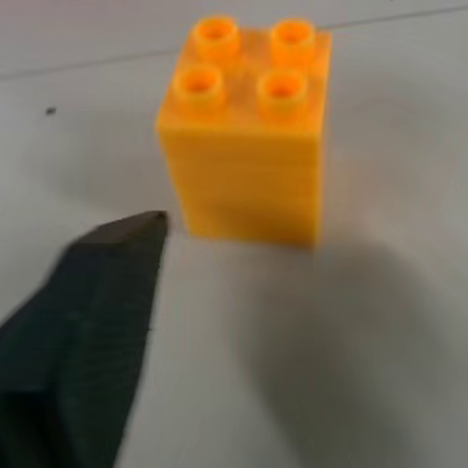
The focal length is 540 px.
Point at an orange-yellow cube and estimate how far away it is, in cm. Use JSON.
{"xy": [249, 126], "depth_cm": 11.0}
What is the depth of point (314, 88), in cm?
11.6
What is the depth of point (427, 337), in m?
0.114
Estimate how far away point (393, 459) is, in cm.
9.9
